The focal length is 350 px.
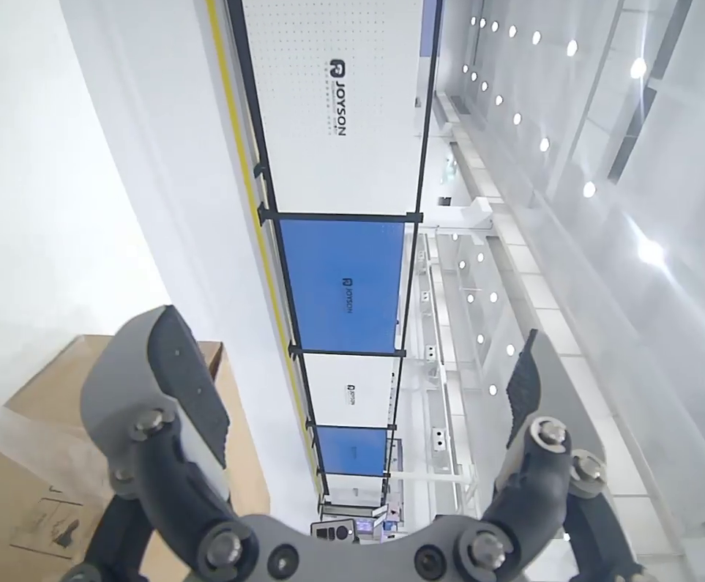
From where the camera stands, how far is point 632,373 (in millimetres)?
7500

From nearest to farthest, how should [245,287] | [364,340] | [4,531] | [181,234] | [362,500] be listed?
[4,531]
[181,234]
[245,287]
[364,340]
[362,500]

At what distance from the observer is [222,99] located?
76.90 inches

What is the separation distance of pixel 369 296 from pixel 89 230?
2.649 metres

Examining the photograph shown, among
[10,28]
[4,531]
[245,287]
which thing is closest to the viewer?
[4,531]

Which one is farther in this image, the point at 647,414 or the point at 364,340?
the point at 647,414

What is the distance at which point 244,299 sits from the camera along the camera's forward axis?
232.6 cm

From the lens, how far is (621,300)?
26.156 ft

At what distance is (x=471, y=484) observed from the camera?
26.293 ft

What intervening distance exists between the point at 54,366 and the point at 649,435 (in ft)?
32.066

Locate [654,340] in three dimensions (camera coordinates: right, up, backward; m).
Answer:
(6.563, -1.066, -7.177)

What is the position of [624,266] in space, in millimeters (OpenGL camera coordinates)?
(6328, 576, -7917)

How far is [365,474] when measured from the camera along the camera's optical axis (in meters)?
5.248

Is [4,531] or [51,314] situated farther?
[51,314]

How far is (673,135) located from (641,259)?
2.569 metres

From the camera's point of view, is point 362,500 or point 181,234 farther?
point 362,500

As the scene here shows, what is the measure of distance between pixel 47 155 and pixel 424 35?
2071 mm

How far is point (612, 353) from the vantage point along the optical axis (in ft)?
26.223

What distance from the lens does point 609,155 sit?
26.397 ft

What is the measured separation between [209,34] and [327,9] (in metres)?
0.609

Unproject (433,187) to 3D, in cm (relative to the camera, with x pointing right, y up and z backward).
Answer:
(243.6, 310.3, -1063.2)

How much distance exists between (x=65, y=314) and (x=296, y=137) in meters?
2.131

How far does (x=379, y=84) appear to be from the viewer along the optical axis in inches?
80.04
